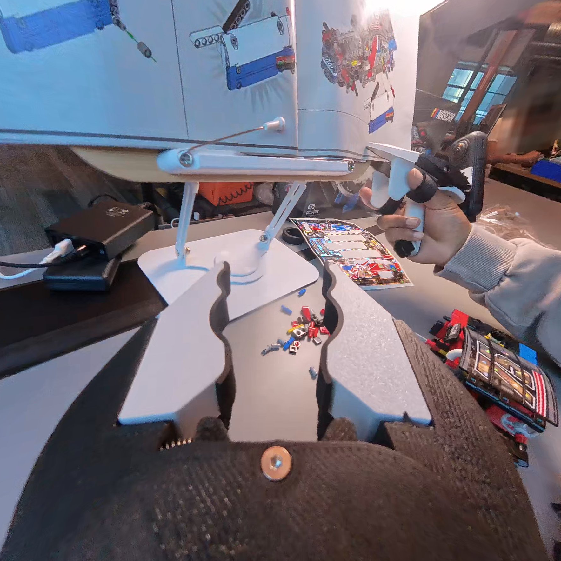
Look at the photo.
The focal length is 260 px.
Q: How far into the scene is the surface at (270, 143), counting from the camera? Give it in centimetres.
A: 23.3
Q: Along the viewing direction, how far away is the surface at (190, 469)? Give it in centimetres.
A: 4.8
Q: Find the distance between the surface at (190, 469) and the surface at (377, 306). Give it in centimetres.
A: 8.0
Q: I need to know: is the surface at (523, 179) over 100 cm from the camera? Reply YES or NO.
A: YES
